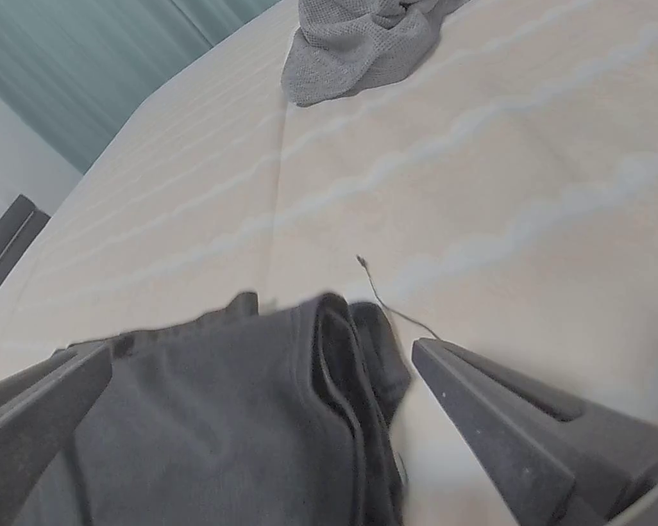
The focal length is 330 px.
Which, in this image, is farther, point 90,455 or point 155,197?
point 155,197

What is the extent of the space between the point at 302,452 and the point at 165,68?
189.1cm

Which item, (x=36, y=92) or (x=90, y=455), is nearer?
(x=90, y=455)

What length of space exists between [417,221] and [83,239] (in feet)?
1.79

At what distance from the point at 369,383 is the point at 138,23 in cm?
187.9

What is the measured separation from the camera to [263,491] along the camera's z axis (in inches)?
4.53

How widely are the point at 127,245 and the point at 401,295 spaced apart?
0.33 metres

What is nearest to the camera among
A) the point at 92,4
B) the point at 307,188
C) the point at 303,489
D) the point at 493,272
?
the point at 303,489

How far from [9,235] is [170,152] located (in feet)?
7.16

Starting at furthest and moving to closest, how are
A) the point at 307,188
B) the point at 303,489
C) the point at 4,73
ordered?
1. the point at 4,73
2. the point at 307,188
3. the point at 303,489

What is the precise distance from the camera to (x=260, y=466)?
0.397 ft

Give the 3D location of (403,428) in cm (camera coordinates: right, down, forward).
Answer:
(2.9, 6.2, 12.5)

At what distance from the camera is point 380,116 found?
0.23m

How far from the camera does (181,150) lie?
1.457ft

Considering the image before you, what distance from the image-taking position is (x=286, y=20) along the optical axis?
0.63m

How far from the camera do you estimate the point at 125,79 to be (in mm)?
1459

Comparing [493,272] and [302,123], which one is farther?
[302,123]

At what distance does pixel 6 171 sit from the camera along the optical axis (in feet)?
5.05

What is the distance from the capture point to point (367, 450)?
0.392 ft

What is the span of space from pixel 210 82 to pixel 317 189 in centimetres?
61.6

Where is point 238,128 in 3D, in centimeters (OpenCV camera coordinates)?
(-10.7, -16.1, 36.7)

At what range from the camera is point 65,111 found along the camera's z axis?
160.3cm

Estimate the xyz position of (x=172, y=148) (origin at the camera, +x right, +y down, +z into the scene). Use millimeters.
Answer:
(-250, -179, 473)
